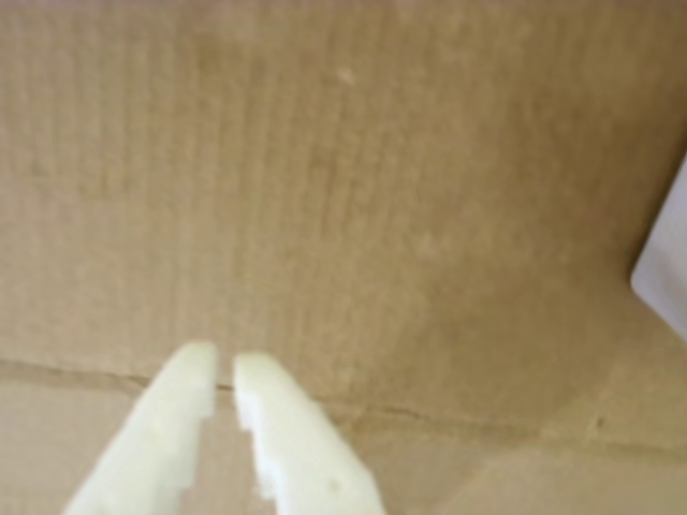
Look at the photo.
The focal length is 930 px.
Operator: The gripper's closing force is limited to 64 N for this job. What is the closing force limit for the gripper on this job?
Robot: The closing force limit is 64 N.
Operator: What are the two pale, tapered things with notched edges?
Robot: They appear to be the fingers of a gripper.
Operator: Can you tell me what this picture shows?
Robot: A pair of pale gripper fingers is held over a creased brown cardboard surface, with the corner of a white object showing at the right edge.
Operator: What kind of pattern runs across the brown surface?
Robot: It has faint parallel ridges, like those of corrugated cardboard.
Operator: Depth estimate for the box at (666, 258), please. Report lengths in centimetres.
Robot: 16.0
